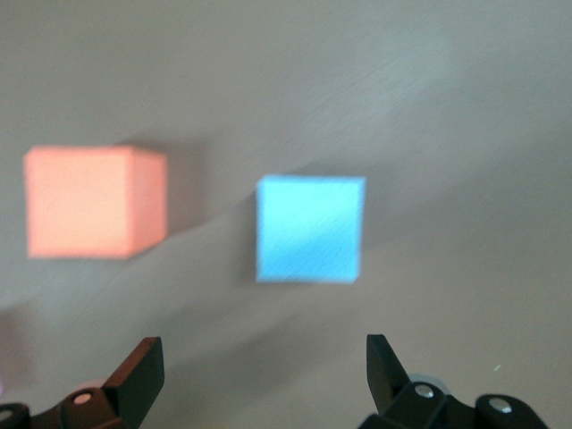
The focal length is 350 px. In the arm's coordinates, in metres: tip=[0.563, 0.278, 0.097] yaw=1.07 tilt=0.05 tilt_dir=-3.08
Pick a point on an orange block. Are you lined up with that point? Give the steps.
Orange block: pixel (96, 201)
Where the gripper would land: (276, 283)
Offset right in the image ≈ -0.101 m
Offset up in the image ≈ 0.066 m
Image right, in the arm's axes = (cos(yaw), sin(yaw)) = (cos(1.07), sin(1.07)) = (0.480, 0.877)
Image up, in the arm's axes = (-sin(yaw), cos(yaw)) = (-0.877, 0.480)
Move = offset right × image right + offset up × image up = -0.101 × (0.480, 0.877) + 0.066 × (-0.877, 0.480) = (-0.106, -0.057) m
Goal = tip + move = (0.563, 0.278) + (-0.106, -0.057) = (0.457, 0.221) m
Length of the move = √((-0.106)² + (-0.057)²) = 0.120 m
Lined up (within 0.02 m)? 0.120 ≥ 0.02, so no
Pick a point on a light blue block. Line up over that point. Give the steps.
Light blue block: pixel (310, 216)
Where the gripper would land: (276, 283)
Offset right in the image ≈ 0.023 m
Offset up in the image ≈ 0.057 m
Image right, in the arm's axes = (cos(yaw), sin(yaw)) = (cos(1.07), sin(1.07)) = (0.480, 0.877)
Image up, in the arm's axes = (-sin(yaw), cos(yaw)) = (-0.877, 0.480)
Move = offset right × image right + offset up × image up = 0.023 × (0.480, 0.877) + 0.057 × (-0.877, 0.480) = (-0.039, 0.048) m
Goal = tip + move = (0.563, 0.278) + (-0.039, 0.048) = (0.524, 0.326) m
Length of the move = √((-0.039)² + 0.048²) = 0.062 m
Lined up to begin with (within 0.02 m)? 0.062 ≥ 0.02, so no
